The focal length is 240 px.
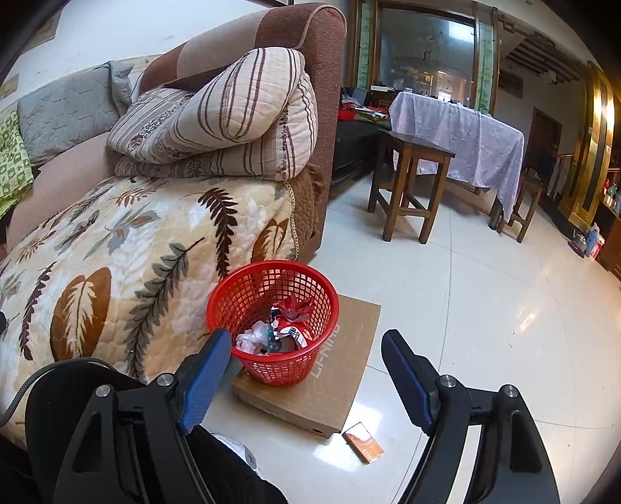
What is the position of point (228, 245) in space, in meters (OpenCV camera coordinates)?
(-0.136, -0.039, 0.398)

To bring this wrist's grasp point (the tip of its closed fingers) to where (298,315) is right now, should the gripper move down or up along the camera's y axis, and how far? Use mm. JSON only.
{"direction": "down", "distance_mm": 49}

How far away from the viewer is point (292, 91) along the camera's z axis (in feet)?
1.292

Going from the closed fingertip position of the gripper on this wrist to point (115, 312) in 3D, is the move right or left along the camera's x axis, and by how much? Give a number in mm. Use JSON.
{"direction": "left", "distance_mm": 248}

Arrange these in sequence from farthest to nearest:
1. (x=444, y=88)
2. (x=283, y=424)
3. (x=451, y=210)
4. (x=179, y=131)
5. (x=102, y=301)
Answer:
(x=444, y=88)
(x=451, y=210)
(x=283, y=424)
(x=179, y=131)
(x=102, y=301)

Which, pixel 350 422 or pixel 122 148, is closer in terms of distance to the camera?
pixel 350 422

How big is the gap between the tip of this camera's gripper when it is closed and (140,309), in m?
0.264

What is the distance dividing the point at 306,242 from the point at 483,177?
1.477 m

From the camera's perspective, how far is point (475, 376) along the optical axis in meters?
0.558

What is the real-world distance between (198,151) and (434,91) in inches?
122.69

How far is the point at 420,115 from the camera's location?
121.2 centimetres

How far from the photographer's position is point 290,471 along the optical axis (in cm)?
39.0

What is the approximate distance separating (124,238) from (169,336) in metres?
0.180

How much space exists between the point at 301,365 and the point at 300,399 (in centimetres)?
12.2

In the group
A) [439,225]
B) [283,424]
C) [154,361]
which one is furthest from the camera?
[439,225]

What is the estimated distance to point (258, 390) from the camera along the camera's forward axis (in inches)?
16.90

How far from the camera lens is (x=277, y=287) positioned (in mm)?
476

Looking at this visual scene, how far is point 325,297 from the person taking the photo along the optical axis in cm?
41.0

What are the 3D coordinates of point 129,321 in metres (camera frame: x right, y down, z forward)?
(-0.236, 0.071, 0.249)

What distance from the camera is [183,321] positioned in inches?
13.39

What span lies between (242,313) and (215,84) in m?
0.450

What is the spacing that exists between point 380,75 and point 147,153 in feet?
10.116

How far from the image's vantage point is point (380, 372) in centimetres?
59.6

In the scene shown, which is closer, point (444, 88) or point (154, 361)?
point (154, 361)

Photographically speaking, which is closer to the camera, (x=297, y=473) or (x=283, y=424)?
(x=297, y=473)

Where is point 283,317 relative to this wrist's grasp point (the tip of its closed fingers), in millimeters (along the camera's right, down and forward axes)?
(-44, 57, 316)

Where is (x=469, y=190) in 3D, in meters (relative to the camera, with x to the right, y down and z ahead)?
(1.673, -0.803, 1.936)
